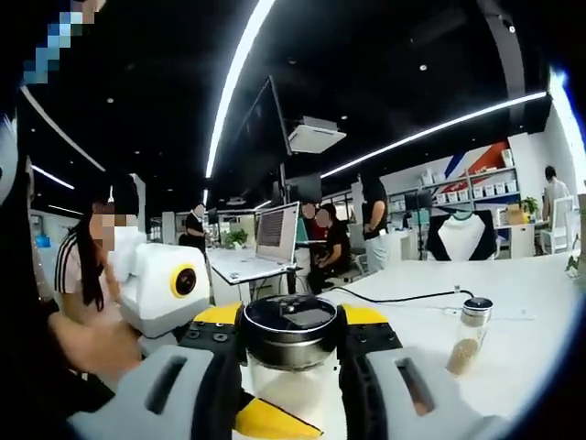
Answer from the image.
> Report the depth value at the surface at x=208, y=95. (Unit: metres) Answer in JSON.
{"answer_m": 2.16}
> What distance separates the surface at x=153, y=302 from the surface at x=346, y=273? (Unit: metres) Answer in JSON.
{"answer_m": 2.11}
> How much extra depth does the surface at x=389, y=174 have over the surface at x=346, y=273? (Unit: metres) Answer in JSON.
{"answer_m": 3.43}
